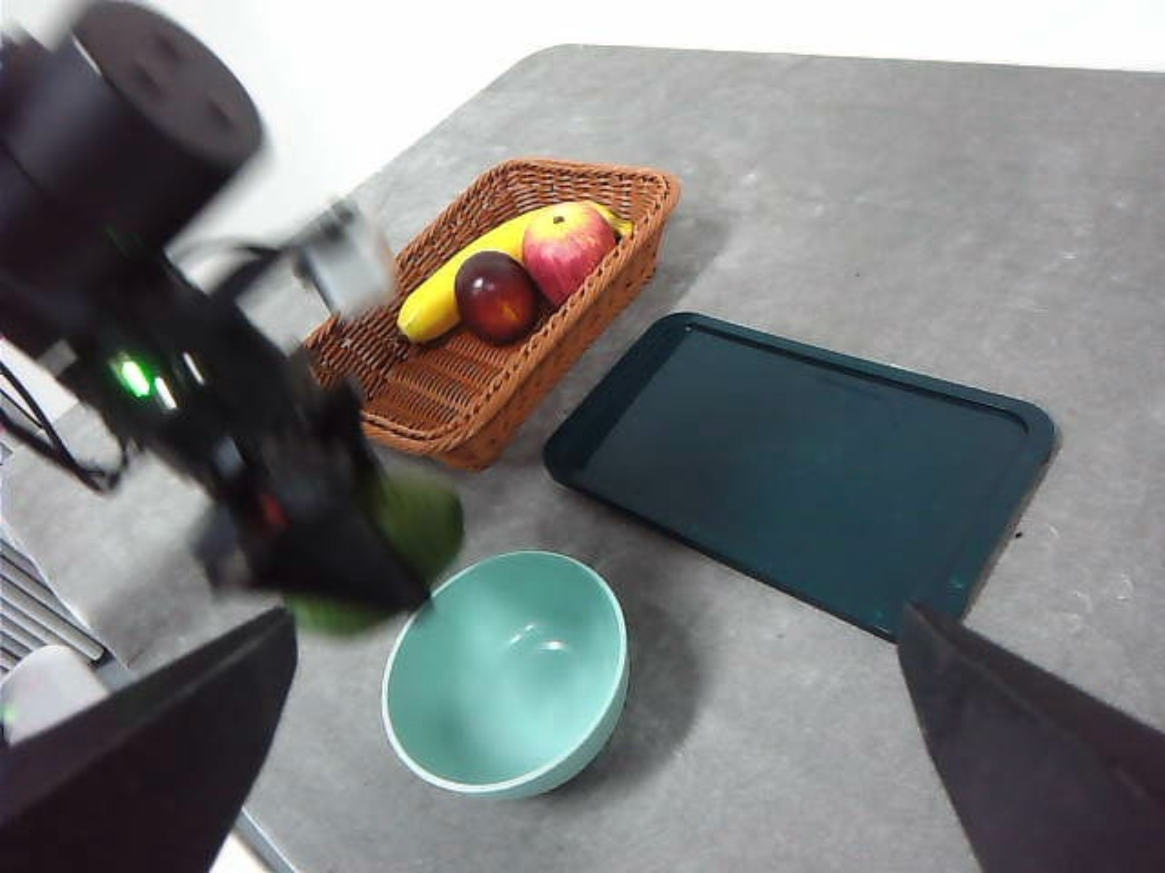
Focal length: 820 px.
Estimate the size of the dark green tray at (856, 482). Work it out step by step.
Real size ~ 27.0 cm
Edges: (618, 361), (1000, 541)
Size in the image = sqrt((1000 - 618)**2 + (541 - 361)**2) = 422 px
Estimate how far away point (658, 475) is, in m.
0.505
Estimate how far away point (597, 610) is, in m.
0.403
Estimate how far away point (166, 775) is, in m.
0.092
